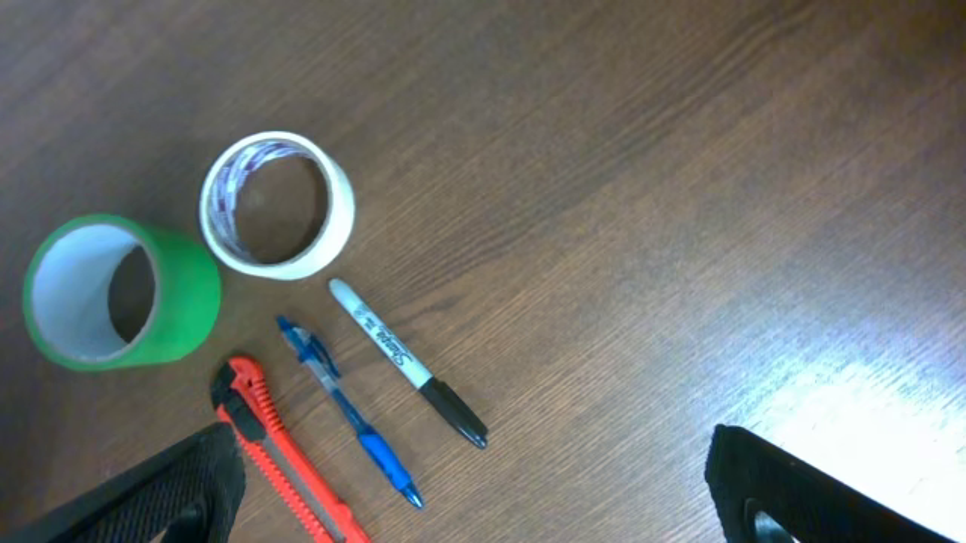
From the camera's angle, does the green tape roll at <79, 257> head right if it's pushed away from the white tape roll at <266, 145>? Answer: No.
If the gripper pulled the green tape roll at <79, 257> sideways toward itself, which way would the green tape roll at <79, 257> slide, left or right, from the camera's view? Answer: Right.
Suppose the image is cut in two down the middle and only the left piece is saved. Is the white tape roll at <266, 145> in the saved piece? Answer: Yes.
